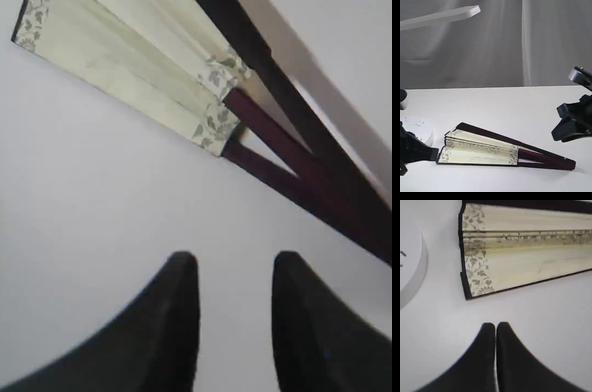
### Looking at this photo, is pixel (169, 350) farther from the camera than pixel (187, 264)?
no

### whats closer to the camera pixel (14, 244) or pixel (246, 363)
pixel (246, 363)

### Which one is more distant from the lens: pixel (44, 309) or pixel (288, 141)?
pixel (44, 309)

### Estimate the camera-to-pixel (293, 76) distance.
22.2 cm

